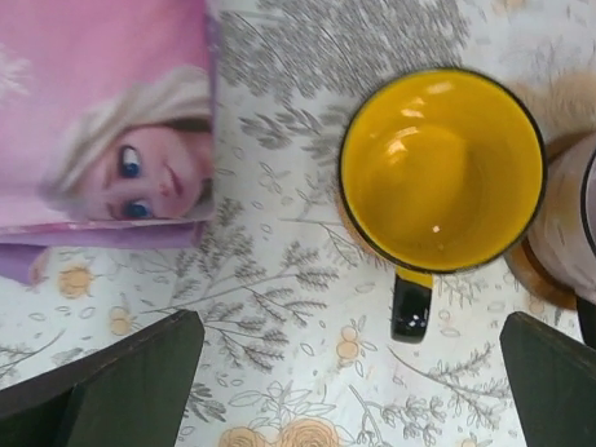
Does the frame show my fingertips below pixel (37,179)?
yes
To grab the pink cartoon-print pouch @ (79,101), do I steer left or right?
left
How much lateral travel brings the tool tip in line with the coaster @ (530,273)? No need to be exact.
4 inches right
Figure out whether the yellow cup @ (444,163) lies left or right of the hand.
right
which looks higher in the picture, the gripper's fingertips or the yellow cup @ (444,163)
the yellow cup @ (444,163)
